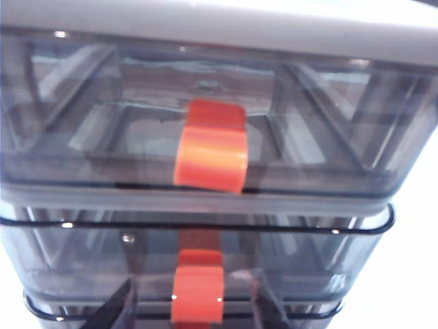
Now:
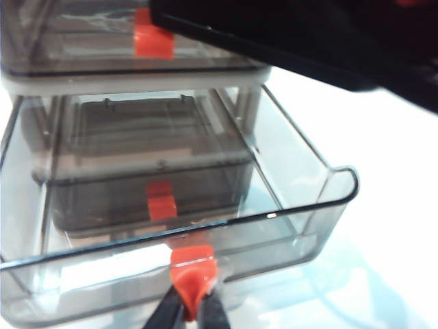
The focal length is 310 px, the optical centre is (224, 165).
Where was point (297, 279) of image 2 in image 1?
out of view
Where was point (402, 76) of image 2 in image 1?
moved
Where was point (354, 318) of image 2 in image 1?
out of view
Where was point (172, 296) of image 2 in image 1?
on the gripper
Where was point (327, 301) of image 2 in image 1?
out of view
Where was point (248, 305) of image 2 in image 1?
out of view
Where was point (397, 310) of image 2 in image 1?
out of view
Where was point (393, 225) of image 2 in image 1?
out of view
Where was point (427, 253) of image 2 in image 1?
out of view
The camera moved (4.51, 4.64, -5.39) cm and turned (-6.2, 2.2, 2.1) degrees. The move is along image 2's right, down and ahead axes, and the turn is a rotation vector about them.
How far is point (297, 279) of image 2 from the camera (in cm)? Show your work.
In image 1: out of view, so can't triangulate
Depth by eye ≈ 19.0 cm
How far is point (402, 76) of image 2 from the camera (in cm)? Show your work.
In image 1: it moved, so can't triangulate
Depth by eye ≈ 8.1 cm
